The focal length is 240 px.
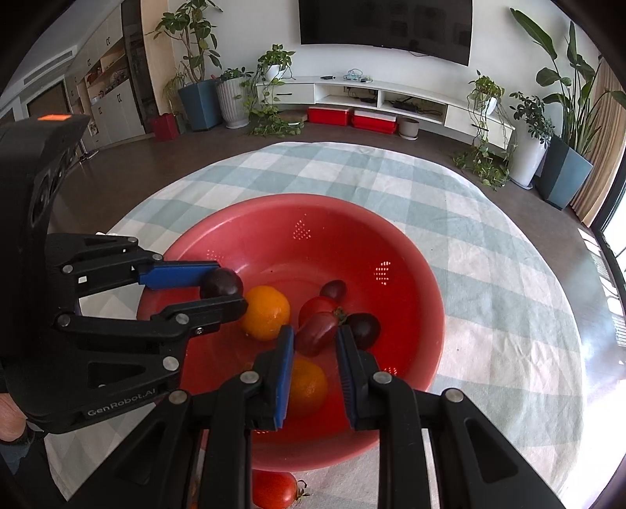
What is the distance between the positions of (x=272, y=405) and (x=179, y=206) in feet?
1.021

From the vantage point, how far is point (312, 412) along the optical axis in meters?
0.123

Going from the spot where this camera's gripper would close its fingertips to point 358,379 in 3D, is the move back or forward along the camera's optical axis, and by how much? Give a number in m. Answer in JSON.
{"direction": "back", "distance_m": 0.049}

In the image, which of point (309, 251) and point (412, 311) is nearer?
point (412, 311)

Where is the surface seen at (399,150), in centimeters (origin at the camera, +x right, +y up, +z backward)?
(58.7, 84.1, -142.7)

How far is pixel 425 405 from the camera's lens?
0.068m

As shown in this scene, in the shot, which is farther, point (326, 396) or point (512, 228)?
point (512, 228)

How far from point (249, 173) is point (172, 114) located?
8.255 feet

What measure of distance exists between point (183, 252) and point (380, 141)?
68.47 inches

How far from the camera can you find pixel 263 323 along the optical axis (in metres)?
0.155

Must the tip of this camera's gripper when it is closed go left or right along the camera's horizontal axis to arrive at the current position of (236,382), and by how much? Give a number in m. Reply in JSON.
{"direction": "left", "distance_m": 0.028}

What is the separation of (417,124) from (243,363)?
197.4 cm

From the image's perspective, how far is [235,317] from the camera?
14.3 centimetres

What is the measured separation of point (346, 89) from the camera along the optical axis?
1567mm

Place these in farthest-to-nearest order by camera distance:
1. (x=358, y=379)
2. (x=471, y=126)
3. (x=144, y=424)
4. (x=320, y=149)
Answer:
(x=471, y=126)
(x=320, y=149)
(x=358, y=379)
(x=144, y=424)

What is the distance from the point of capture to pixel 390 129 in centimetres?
157.0

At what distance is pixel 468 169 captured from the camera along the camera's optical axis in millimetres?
1308

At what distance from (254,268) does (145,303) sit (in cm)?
10.3

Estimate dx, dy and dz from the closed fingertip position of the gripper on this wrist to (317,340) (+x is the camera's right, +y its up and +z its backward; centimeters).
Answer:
(0.1, -0.5, -1.5)

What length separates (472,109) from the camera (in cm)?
106.7

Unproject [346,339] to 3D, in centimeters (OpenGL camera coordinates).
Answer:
(1.5, -3.1, -10.6)

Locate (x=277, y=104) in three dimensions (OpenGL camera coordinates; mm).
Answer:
(-315, 1435, -1676)

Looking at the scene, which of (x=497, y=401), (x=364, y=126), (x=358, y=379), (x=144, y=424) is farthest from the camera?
(x=364, y=126)

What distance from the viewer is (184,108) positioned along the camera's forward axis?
1753 millimetres

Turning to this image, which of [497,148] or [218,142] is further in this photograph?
[218,142]

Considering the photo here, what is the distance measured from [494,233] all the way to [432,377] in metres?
0.251

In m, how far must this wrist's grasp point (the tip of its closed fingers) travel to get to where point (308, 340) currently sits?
0.017
